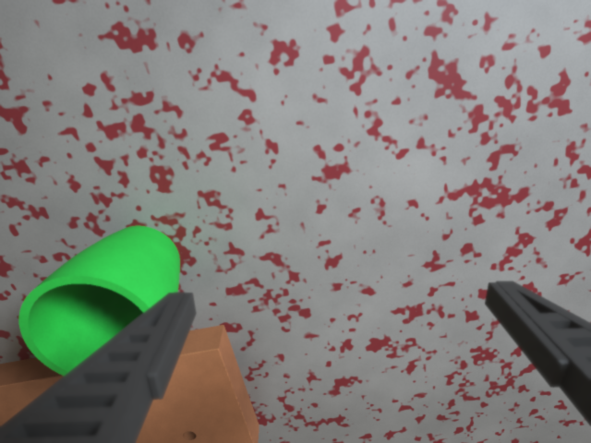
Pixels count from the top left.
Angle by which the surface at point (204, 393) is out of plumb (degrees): 90 deg
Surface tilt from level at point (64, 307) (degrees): 84 deg
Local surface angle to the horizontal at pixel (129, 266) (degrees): 86 deg
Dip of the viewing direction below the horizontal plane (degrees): 65 deg
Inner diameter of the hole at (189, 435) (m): 0.01 metres
